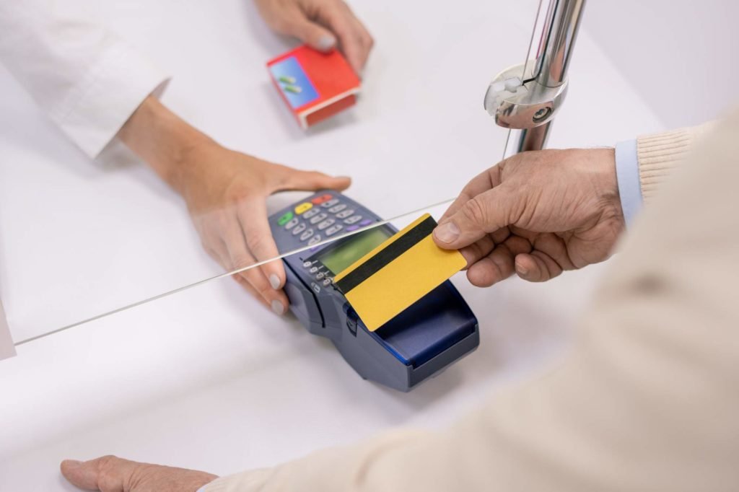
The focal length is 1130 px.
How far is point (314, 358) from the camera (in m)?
0.94
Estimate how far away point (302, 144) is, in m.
0.87
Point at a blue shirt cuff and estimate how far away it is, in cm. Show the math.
Pixel: (628, 179)
Endpoints: (626, 141), (630, 225)
Size in the image = √((630 − 626)² + (225 − 141)²) = 84 px
Actual size ≈ 6.4 cm
Depth = focal length × actual size ÷ size in the image = 1130 × 6.4 ÷ 84 = 86.1 cm
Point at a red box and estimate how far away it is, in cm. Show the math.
Pixel: (314, 84)
Endpoints: (267, 65), (356, 98)
Size in the image = √((356 − 267)² + (98 − 65)²) = 95 px
Actual size ≈ 7.4 cm
Depth = focal length × actual size ÷ size in the image = 1130 × 7.4 ÷ 95 = 88.0 cm
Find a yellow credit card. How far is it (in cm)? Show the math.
Pixel: (398, 273)
Endpoints: (351, 304), (455, 250)
Size in the image = √((455 − 351)² + (304 − 250)²) = 117 px
Actual size ≈ 8.7 cm
Depth = focal length × actual size ÷ size in the image = 1130 × 8.7 ÷ 117 = 84.0 cm
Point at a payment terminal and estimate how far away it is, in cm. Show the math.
Pixel: (336, 316)
Endpoints: (278, 211), (441, 369)
Size in the image = √((441 − 278)² + (369 − 211)²) = 227 px
Actual size ≈ 17.8 cm
Depth = focal length × actual size ÷ size in the image = 1130 × 17.8 ÷ 227 = 88.6 cm
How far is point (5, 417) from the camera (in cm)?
89.6
